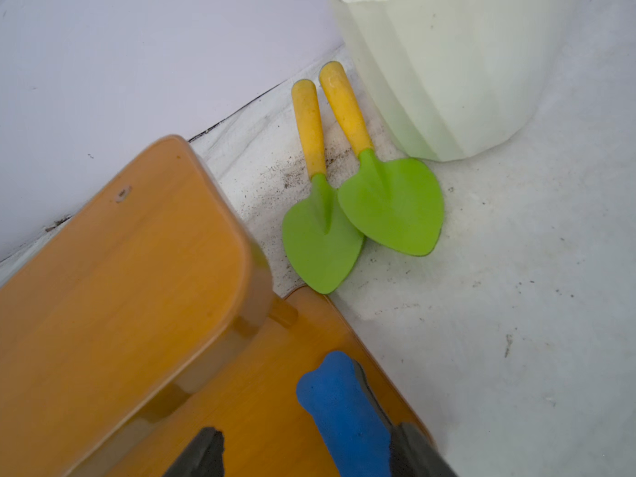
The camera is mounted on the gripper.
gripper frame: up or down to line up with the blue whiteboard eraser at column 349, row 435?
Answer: down
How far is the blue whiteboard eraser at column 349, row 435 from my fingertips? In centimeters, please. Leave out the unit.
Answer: 6.7
